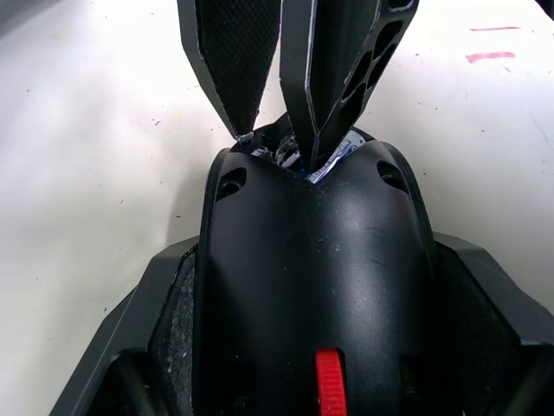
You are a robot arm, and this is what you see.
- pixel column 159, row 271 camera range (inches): 2.7
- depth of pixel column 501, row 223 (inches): 4.4
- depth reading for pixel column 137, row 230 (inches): 4.6
